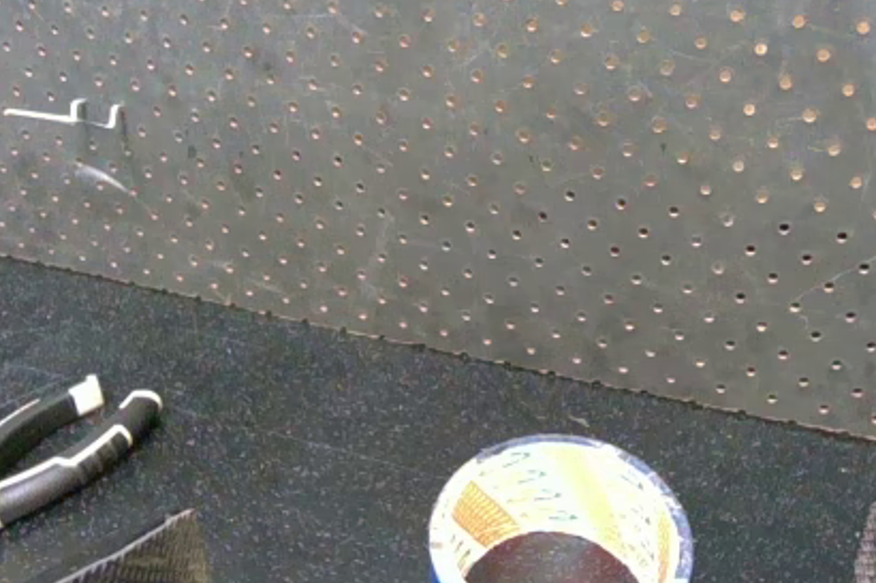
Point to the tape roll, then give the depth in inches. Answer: (556, 566), 11.1 inches
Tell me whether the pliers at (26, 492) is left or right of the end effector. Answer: Left, judging by the image.
